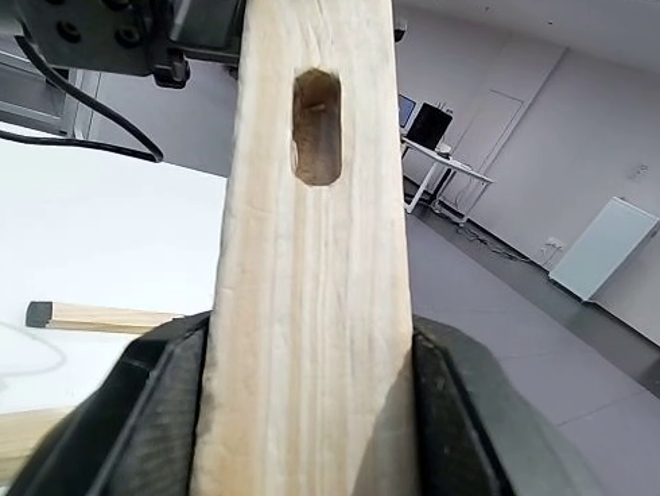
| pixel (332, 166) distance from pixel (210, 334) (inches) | 2.0 |
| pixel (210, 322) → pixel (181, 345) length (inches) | 0.5 |
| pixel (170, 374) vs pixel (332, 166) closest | pixel (170, 374) |
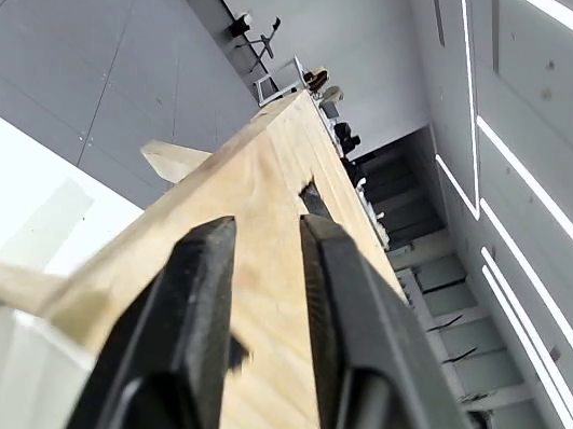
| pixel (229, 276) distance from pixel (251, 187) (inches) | 4.6 |
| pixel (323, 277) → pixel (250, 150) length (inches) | 5.6 |
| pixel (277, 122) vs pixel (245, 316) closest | pixel (245, 316) |
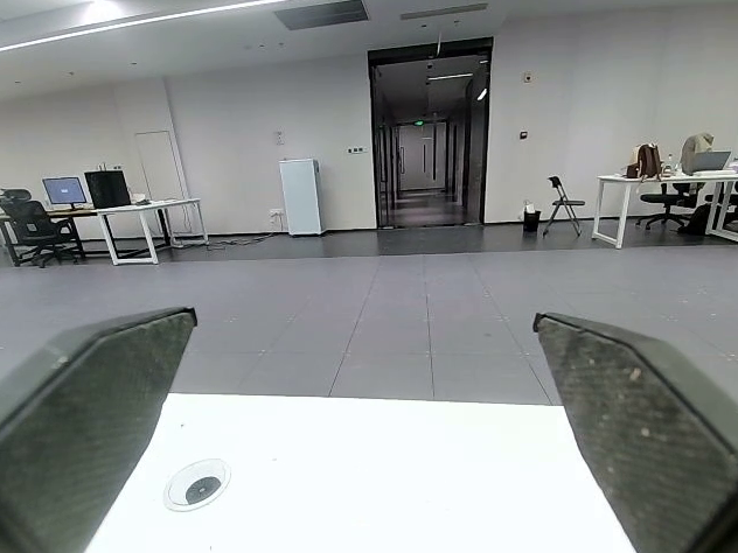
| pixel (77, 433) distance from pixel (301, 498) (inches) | 11.4 |
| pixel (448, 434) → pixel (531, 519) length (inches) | 4.0 |
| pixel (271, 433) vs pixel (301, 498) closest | pixel (301, 498) |
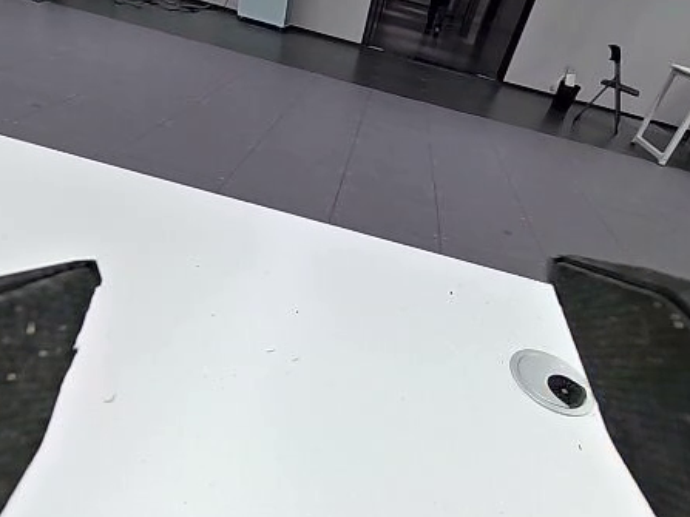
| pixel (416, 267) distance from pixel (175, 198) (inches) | 9.3 |
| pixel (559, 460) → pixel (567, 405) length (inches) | 2.0 |
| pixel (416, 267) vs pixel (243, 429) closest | pixel (243, 429) |
